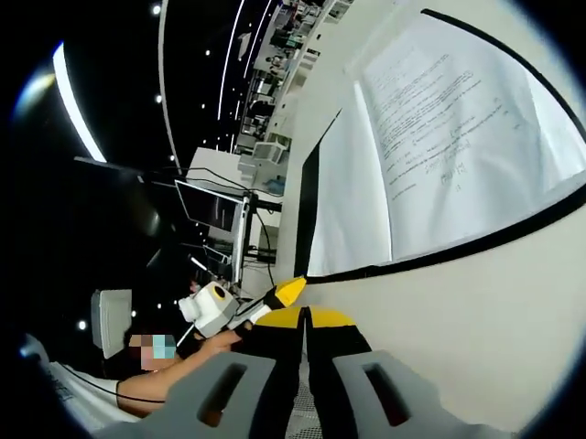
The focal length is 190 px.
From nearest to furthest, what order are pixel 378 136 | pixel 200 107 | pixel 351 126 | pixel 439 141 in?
pixel 439 141, pixel 378 136, pixel 351 126, pixel 200 107

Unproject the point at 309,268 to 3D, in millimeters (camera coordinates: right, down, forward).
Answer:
(15, 76, 323)

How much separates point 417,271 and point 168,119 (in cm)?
383.5

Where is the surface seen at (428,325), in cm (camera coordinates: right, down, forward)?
(9.5, 7.6, 10.6)

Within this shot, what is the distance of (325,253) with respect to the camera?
11.19 inches

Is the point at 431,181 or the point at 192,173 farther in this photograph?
the point at 192,173

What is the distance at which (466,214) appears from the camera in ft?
0.296

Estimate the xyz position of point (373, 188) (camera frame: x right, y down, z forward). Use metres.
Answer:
(0.078, -0.038, 0.197)

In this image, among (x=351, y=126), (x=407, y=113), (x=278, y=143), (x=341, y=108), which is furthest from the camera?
(x=278, y=143)

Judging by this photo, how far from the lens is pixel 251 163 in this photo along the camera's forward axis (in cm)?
367.3

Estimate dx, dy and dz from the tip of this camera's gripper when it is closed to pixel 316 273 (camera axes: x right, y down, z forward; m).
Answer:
(0.020, 0.018, 0.174)

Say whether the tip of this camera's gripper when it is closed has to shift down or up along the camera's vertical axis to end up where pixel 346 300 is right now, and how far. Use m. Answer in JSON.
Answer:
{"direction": "down", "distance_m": 0.032}

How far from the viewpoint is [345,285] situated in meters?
0.227

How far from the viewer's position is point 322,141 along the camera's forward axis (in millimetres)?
406

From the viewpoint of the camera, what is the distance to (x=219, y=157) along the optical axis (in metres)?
4.313

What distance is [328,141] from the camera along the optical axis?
37.2 cm

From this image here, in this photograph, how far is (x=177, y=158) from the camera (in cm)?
342.1

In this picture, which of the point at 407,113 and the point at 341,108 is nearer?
the point at 407,113

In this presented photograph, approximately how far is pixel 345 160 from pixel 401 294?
0.207 meters

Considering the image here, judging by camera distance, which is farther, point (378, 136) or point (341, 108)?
point (341, 108)

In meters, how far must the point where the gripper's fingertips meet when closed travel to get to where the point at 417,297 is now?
0.088

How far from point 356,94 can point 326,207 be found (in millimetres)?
202

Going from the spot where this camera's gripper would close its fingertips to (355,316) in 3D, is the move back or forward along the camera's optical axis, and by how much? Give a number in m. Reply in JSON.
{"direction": "forward", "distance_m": 0.067}

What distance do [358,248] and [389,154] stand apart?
0.107 meters

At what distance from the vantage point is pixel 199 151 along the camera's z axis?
14.029 feet

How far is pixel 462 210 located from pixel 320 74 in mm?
770

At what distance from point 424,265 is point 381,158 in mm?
121
